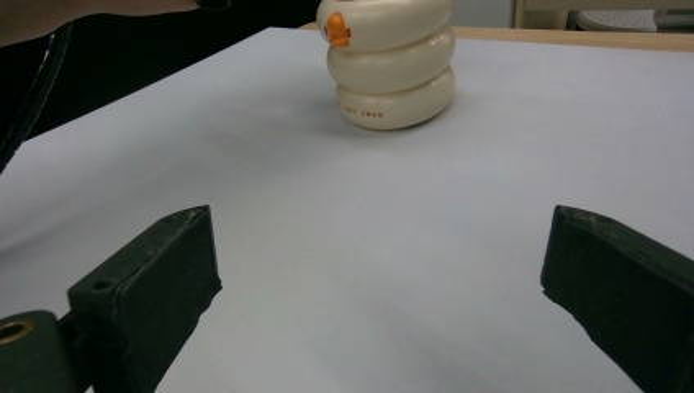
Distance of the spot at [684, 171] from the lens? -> 200 mm.
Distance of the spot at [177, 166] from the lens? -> 321 mm.
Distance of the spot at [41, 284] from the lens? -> 235 mm.
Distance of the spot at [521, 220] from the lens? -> 197 mm.
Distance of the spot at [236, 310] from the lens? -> 189 mm.
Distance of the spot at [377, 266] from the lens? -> 193 mm.
